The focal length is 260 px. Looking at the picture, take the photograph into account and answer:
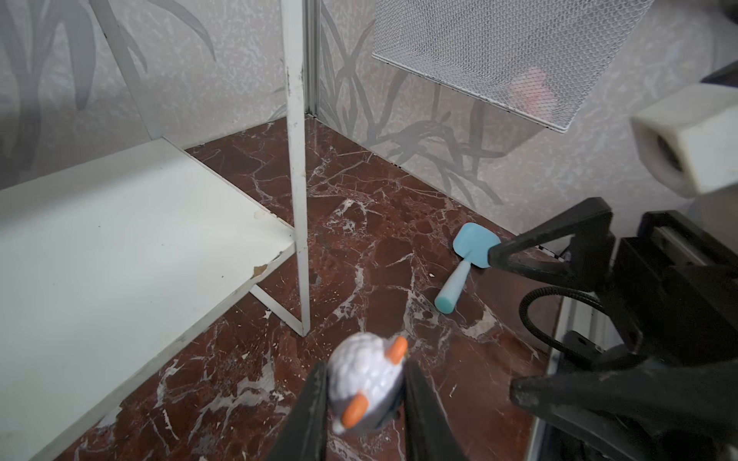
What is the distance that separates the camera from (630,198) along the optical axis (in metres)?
0.430

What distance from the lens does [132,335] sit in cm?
14.4

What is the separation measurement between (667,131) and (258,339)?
14.11 inches

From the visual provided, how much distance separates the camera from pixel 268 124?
25.34 inches

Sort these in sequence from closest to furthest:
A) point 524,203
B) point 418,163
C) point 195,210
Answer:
1. point 195,210
2. point 524,203
3. point 418,163

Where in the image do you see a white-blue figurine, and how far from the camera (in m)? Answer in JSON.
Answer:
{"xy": [365, 383], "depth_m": 0.082}

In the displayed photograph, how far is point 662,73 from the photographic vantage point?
0.348 meters

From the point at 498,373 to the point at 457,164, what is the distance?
1.340 ft

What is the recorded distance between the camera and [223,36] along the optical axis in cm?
52.6

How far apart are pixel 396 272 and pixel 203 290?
28.0cm

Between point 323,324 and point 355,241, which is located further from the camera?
point 355,241

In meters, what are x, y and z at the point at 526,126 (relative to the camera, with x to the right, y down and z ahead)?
(0.291, -0.176, 0.474)

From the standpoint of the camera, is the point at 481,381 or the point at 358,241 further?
the point at 358,241

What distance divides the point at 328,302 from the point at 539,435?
0.908ft

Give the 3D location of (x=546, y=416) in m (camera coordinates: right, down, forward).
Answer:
(0.084, 0.082, 0.121)

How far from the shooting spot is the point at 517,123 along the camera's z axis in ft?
1.574

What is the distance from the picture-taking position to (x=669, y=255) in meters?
0.143

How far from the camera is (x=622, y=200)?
1.437ft
